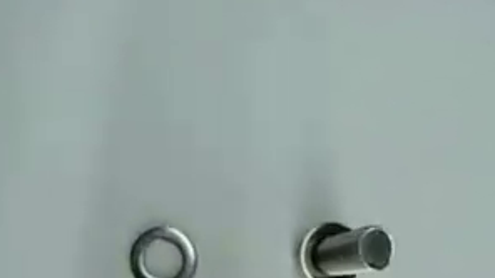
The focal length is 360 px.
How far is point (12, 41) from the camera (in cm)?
23.0
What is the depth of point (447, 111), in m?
0.218
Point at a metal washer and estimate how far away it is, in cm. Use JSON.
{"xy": [171, 235], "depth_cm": 18.7}
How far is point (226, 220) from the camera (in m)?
0.191
